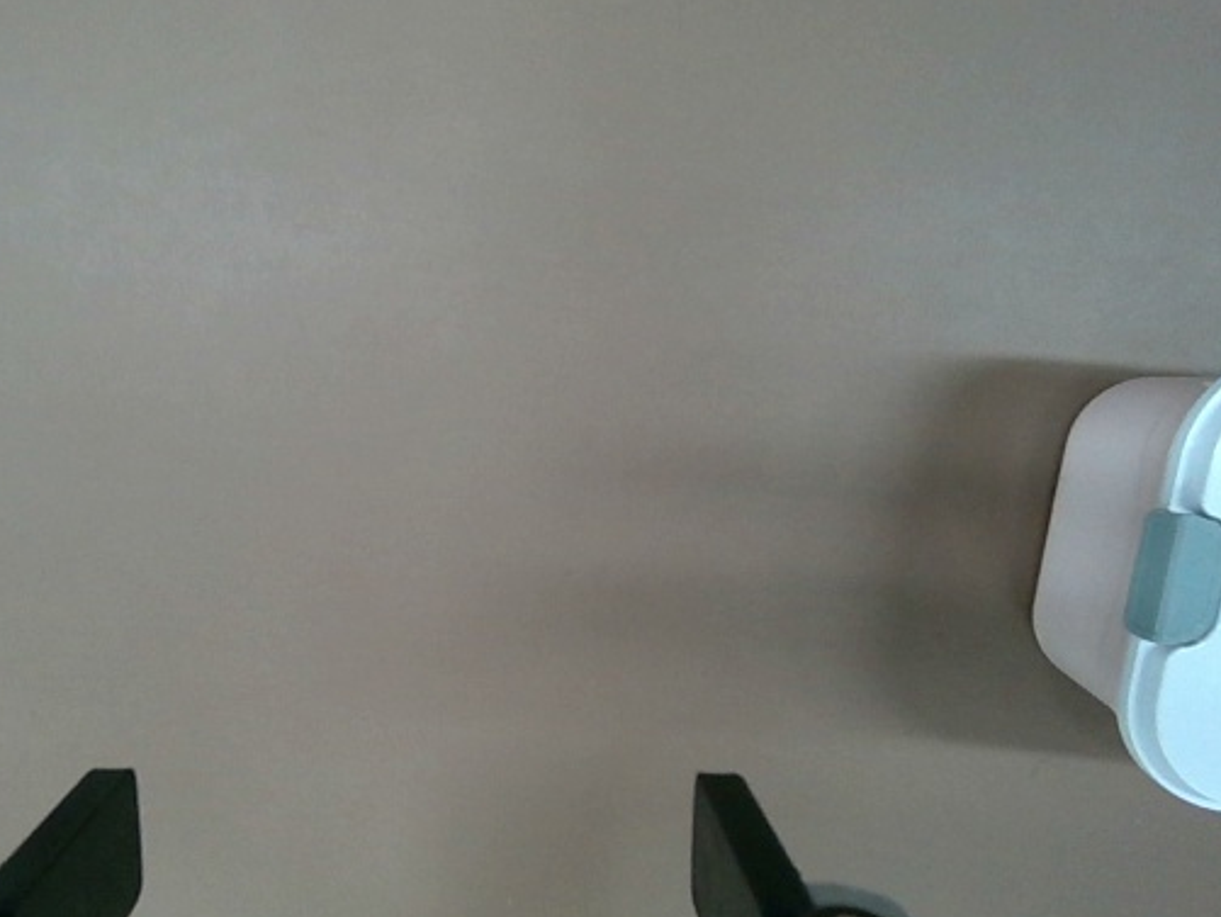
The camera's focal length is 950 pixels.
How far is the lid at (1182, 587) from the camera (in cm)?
48.8
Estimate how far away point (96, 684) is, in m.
0.645
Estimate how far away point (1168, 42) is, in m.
0.564
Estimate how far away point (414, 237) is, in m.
0.594
